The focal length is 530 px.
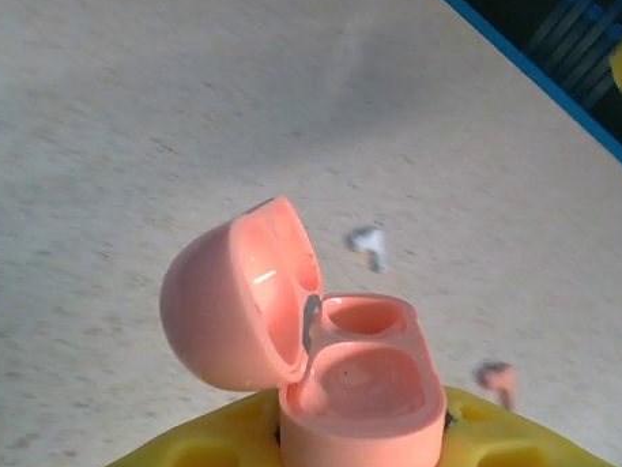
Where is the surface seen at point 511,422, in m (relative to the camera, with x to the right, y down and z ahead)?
(0.029, 0.027, 0.074)

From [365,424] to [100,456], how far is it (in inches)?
8.46

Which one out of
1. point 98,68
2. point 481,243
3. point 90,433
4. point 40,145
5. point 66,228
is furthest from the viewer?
point 481,243

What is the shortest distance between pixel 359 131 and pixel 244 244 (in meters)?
0.392

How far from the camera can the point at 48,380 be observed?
0.250 metres

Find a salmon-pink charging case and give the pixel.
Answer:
(359, 400)

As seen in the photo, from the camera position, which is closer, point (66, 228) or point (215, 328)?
point (215, 328)

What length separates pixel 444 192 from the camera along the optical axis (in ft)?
1.461

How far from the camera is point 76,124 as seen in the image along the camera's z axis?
345 mm

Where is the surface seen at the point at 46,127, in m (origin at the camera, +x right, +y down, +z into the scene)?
(-0.161, -0.065, 0.335)

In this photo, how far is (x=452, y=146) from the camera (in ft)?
1.615

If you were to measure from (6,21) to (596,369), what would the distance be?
0.492 m

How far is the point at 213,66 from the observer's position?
43.2 centimetres

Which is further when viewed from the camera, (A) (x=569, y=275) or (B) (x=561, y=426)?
(A) (x=569, y=275)

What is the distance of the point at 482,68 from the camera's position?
24.36 inches

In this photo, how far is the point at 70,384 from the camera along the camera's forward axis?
25.3 centimetres

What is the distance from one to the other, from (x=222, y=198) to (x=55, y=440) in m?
0.169

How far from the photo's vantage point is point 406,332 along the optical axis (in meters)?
0.088
